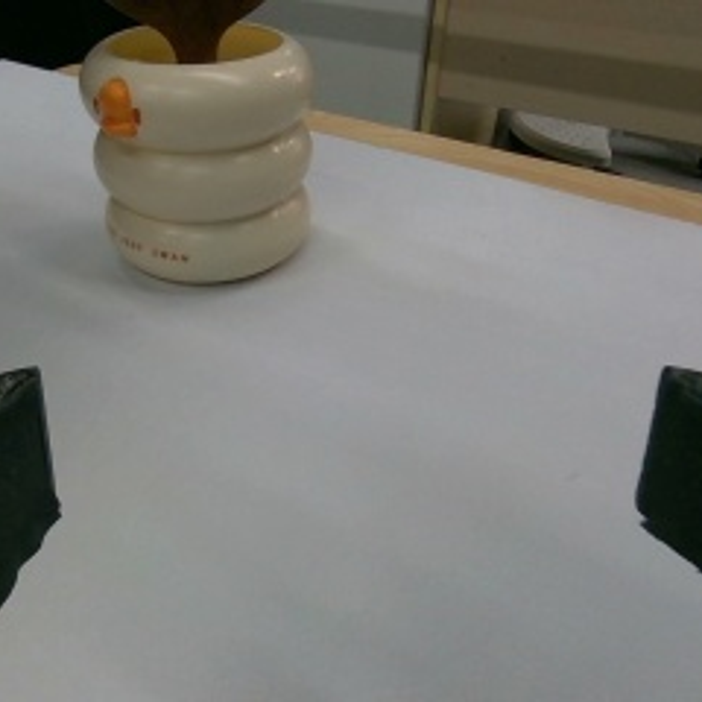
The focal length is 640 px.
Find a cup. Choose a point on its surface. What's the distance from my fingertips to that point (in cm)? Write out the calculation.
Where the fingertips would meet: pixel (338, 387), depth ≈ 11.2 cm
Cup: pixel (200, 144), depth ≈ 25.7 cm
Forward = object depth − fingertip depth = 25.7 − 11.2 = 14.5 cm
Right of the fingertips ≈ -4.4 cm
Down from the fingertips ≈ -9.0 cm
Distance = √(forward² + right² + down²) = √(14.5² + (-4.4)² + (-9.0)²) = 17.6 cm
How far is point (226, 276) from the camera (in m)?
0.30
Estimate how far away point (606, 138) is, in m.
1.78
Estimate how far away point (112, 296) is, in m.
0.30
